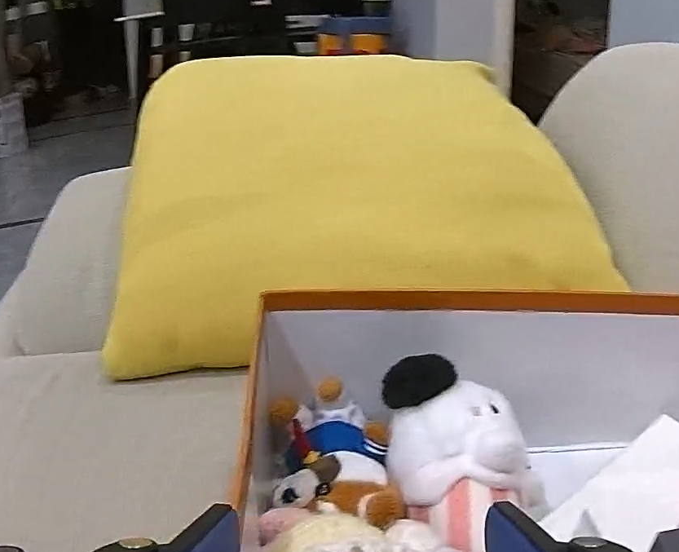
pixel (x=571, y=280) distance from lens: 46.6 cm.
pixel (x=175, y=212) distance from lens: 48.6 cm.
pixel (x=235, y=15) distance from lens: 249.9 cm.
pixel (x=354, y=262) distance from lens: 45.5 cm.
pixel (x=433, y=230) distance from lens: 47.0 cm.
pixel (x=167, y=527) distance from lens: 32.4 cm.
